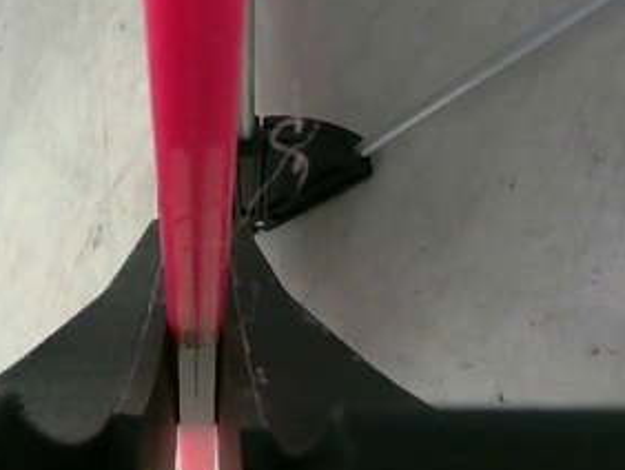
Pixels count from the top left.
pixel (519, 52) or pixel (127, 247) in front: Pixel (519, 52)
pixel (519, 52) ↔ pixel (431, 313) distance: 0.07 meters
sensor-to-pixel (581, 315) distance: 0.19 meters
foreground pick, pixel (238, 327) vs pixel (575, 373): Pixel (238, 327)
